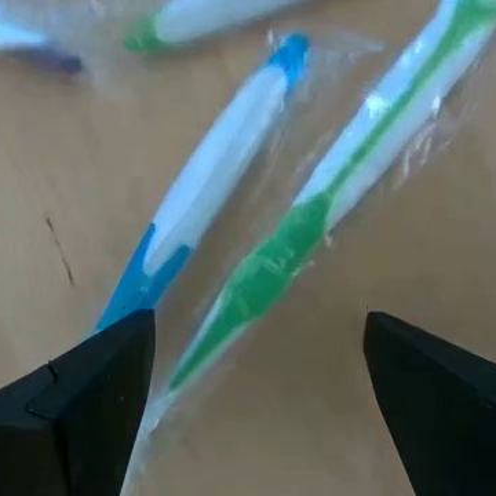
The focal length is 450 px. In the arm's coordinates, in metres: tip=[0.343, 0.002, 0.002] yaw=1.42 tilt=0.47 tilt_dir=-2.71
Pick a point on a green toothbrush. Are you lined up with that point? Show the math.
Green toothbrush: pixel (294, 240)
Where the gripper would land: (263, 326)
Offset right in the picture ≈ 0.010 m
Offset up in the picture ≈ 0.022 m
Picture right, in the arm's axes = (cos(yaw), sin(yaw)) = (cos(1.42), sin(1.42)) = (0.150, 0.989)
Picture up, in the arm's axes = (-sin(yaw), cos(yaw)) = (-0.989, 0.150)
Move = offset right × picture right + offset up × picture up = 0.010 × (0.150, 0.989) + 0.022 × (-0.989, 0.150) = (-0.020, 0.013) m
Goal = tip + move = (0.343, 0.002) + (-0.020, 0.013) = (0.323, 0.015) m
Length of the move = √((-0.020)² + 0.013²) = 0.024 m
Lined up (within 0.02 m)? 0.024 ≥ 0.02, so no
